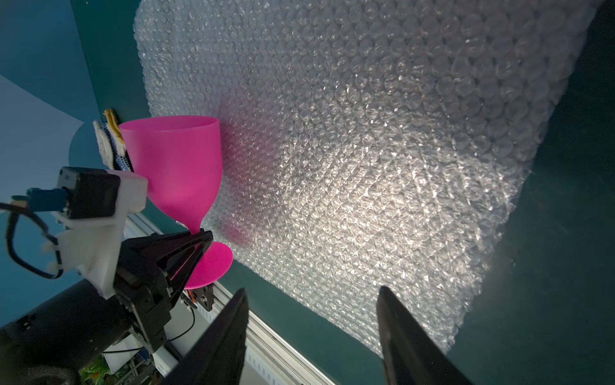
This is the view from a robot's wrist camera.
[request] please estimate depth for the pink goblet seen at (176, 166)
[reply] 18.7 cm
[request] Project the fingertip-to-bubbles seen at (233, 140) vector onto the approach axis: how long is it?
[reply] 17.0 cm
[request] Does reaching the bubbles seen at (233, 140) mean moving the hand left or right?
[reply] left
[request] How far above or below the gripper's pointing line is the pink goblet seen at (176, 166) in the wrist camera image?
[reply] up: 1.8 cm
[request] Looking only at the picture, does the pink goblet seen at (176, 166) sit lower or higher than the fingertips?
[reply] higher
